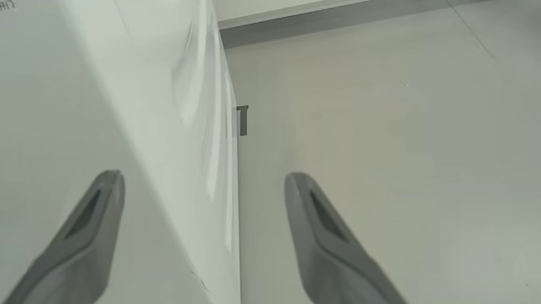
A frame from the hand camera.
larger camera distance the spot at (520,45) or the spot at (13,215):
spot at (520,45)
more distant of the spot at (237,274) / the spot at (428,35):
spot at (428,35)
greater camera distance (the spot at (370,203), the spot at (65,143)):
spot at (370,203)
